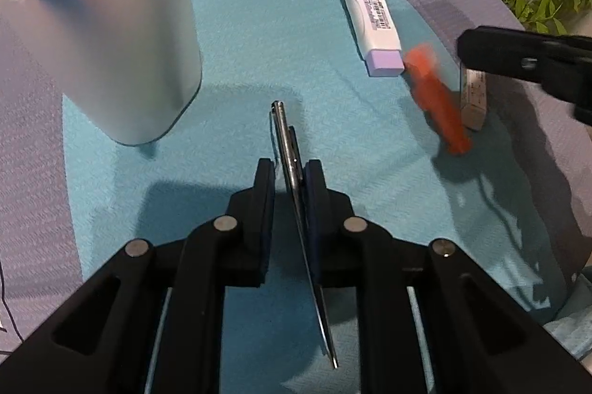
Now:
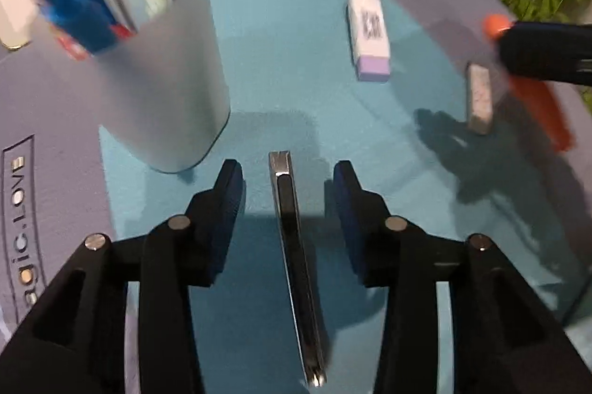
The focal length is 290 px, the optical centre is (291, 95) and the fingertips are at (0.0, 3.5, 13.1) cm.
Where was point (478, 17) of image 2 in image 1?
[476, 10]
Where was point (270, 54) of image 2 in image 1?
[255, 24]
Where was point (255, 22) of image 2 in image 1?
out of view
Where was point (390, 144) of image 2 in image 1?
[374, 131]
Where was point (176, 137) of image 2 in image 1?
[137, 104]
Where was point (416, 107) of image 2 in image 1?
[405, 94]
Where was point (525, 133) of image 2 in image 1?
[518, 134]
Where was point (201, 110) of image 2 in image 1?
[166, 78]
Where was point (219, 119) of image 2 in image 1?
[186, 87]
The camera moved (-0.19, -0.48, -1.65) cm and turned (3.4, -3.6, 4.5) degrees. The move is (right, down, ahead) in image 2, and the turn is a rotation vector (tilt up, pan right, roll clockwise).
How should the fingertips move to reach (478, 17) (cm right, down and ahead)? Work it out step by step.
Same point in image 1: (476, 10)
Lens distortion: too large to triangulate
Depth ≈ 23.6 cm
Right of the camera ≈ 18.5 cm
Down from the camera ≈ -7.8 cm
Offset = (right, down, depth) - fingertips = (18.5, -7.8, 23.6) - (0.0, 3.5, 13.1) = (18.5, -11.3, 10.5) cm
Between the fingers? no
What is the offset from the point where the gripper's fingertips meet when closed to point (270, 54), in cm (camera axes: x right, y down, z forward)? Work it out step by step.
Same point in image 1: (255, 24)
Lens distortion: too large to triangulate
Depth ≈ 19.3 cm
Right of the camera = (x - centre x) · depth / focal length = (270 - 291) · 19.3 / 290 = -1.4 cm
Down from the camera = (y - centre y) · depth / focal length = (54 - 95) · 19.3 / 290 = -2.7 cm
Offset = (right, down, depth) - fingertips = (-1.4, -2.7, 19.3) - (0.0, 3.5, 13.1) = (-1.4, -6.2, 6.2) cm
Between the fingers? no
